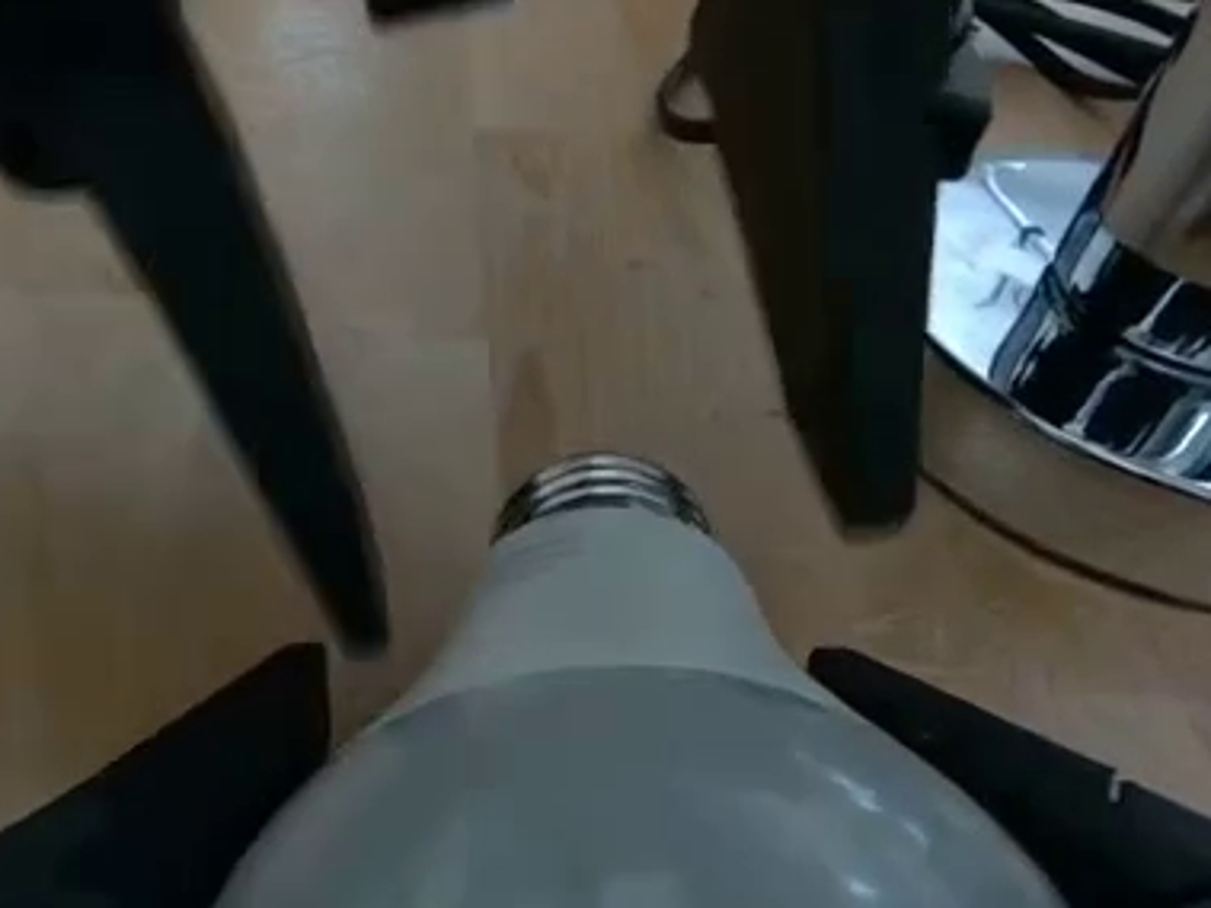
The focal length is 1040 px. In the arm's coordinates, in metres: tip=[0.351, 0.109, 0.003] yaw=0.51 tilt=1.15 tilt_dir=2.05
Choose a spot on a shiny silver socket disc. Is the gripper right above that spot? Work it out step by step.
Shiny silver socket disc: pixel (1199, 401)
Going straight down, the gripper lands at: (567, 677)
Offset right in the picture: about 0.095 m
Offset up in the picture: about 0.053 m
Picture right, in the arm's axes = (cos(yaw), sin(yaw)) = (cos(0.51), sin(0.51)) = (0.873, 0.488)
Picture up, in the arm's axes = (-sin(yaw), cos(yaw)) = (-0.488, 0.873)
Move = offset right * picture right + offset up * picture up = 0.095 * (0.873, 0.488) + 0.053 * (-0.488, 0.873) = (0.057, 0.093) m
Target = tip + move = (0.351, 0.109) + (0.057, 0.093) = (0.408, 0.202) m
Length of the move = sqrt(0.057^2 + 0.093^2) = 0.109 m
Lined up (within 0.02 m)? 0.109 >= 0.02, so no
